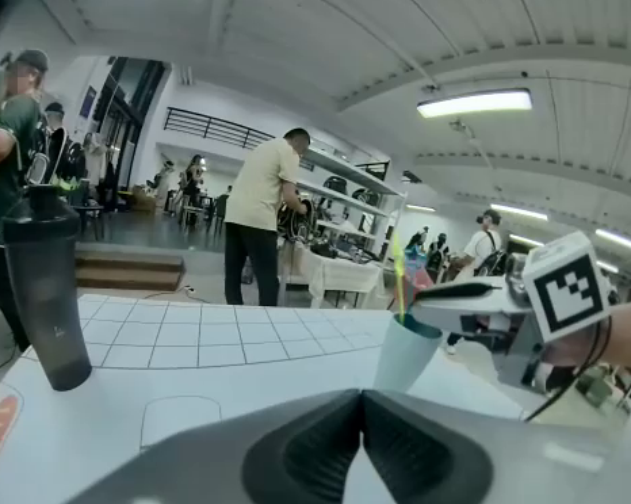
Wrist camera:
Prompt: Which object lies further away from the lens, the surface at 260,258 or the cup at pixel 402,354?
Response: surface at 260,258

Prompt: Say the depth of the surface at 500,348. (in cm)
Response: 14.1

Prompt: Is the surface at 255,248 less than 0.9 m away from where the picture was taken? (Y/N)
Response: N

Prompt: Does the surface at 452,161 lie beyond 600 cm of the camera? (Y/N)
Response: N

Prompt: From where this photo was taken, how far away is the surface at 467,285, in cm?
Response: 19.5

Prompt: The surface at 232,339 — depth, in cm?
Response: 32.7

